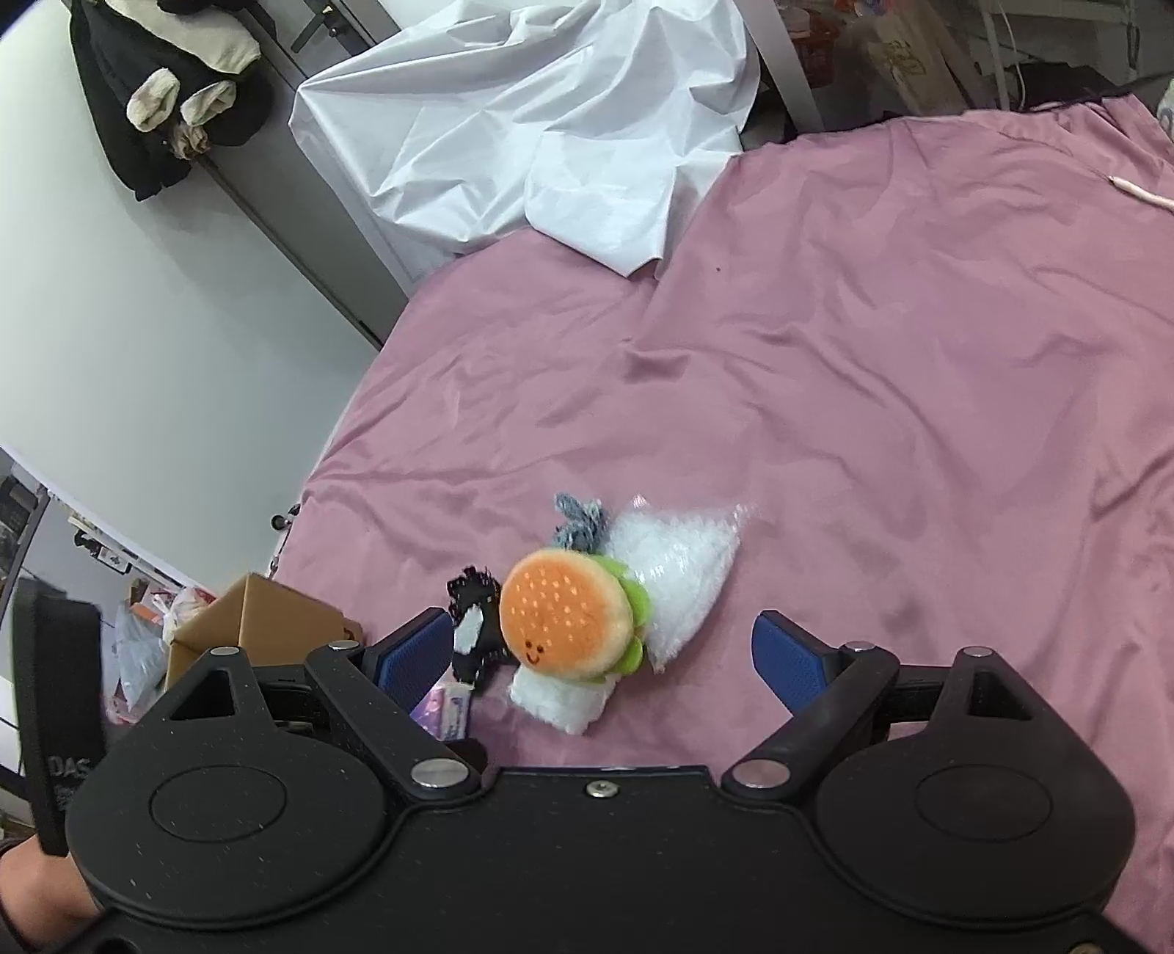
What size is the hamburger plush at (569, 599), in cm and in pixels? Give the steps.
Real size ≈ 5.0 cm
Edges: (569, 550), (569, 681)
Size in pixels = 681 − 550 = 131 px
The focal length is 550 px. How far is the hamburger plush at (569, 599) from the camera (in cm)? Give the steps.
Distance from the camera = focal length × real size / size in pixels = 550 × 5.0 / 131 = 21.0 cm
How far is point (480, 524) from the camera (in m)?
0.342
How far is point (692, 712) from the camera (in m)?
0.207
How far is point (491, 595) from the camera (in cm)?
28.8
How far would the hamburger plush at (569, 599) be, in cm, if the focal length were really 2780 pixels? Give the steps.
Distance from the camera = focal length × real size / size in pixels = 2780 × 5.0 / 131 = 106.1 cm
